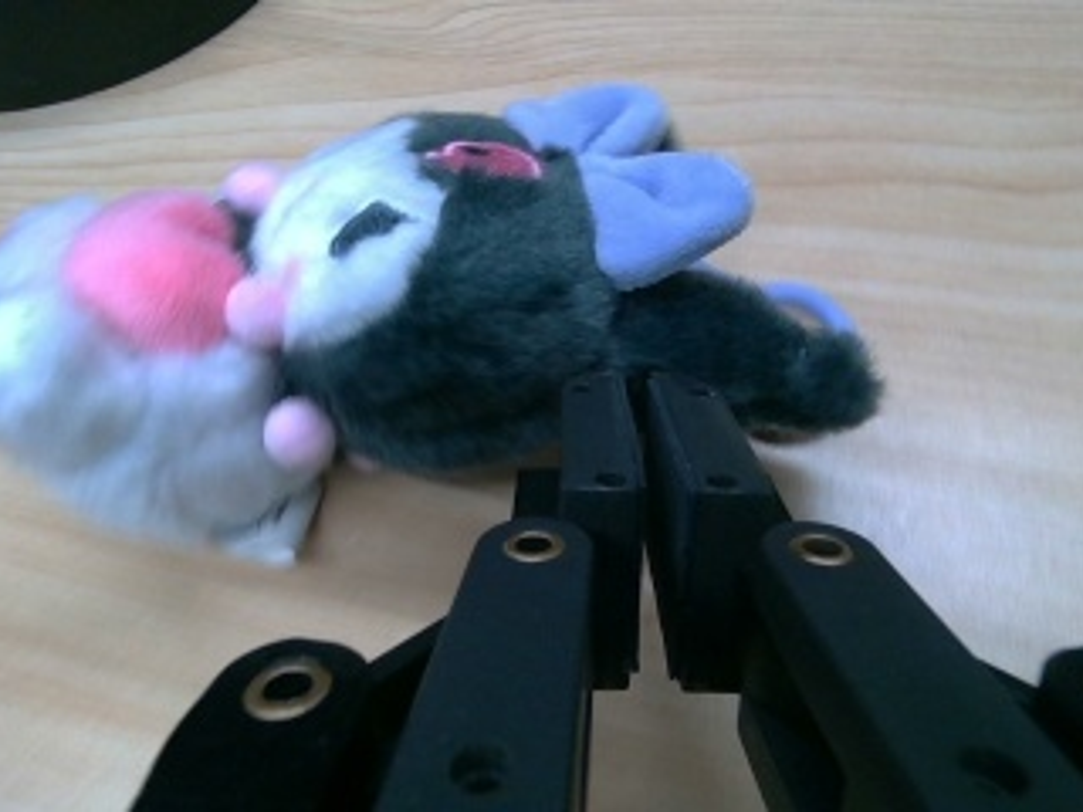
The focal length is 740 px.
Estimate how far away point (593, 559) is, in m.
0.070
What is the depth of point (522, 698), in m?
0.053
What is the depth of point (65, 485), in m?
0.102
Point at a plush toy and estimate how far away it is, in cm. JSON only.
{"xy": [363, 312], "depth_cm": 10.2}
